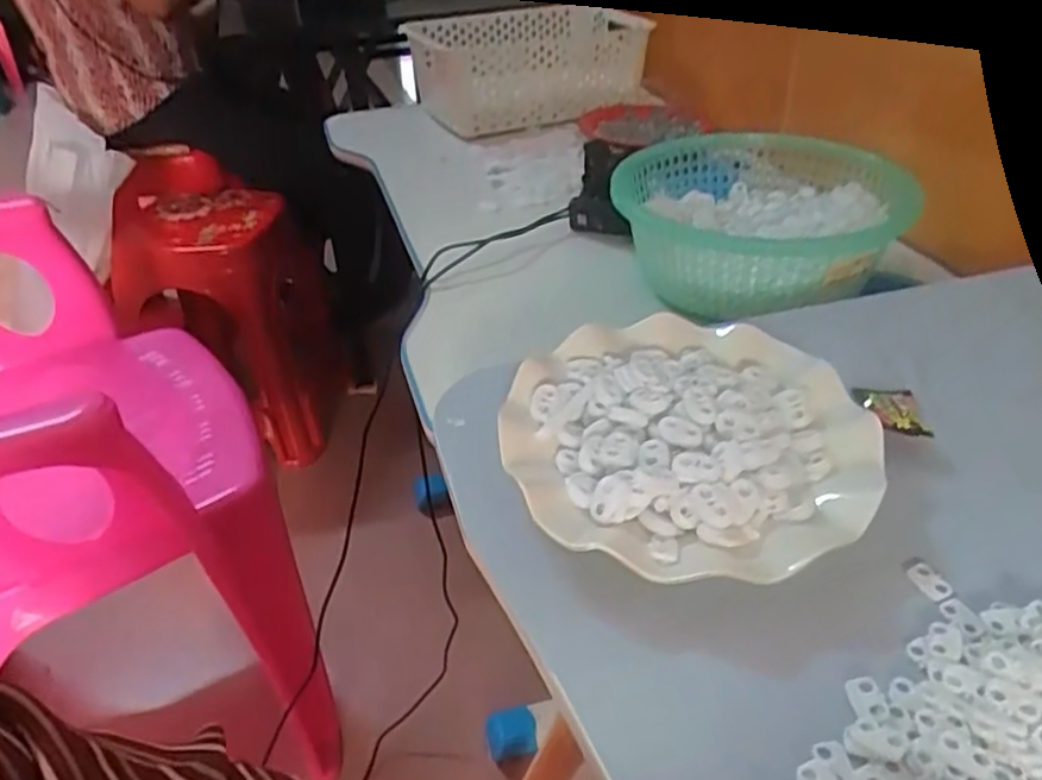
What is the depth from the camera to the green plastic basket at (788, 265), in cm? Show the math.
Edges: (632, 242), (922, 187)
True size parallel to the image plane: about 23.9 cm
Size in pixels = sqrt((922 - 632)^2 + (242 - 187)^2) = 295 px
Focal length: about 790 px
Depth = focal length * true size / size in pixels = 790 * 23.9 / 295 = 64.0 cm
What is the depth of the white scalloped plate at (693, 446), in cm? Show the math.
Edges: (498, 446), (883, 446)
True size parallel to the image plane: about 18.9 cm
Size in pixels = 883 - 498 = 385 px
Depth = focal length * true size / size in pixels = 790 * 18.9 / 385 = 38.8 cm
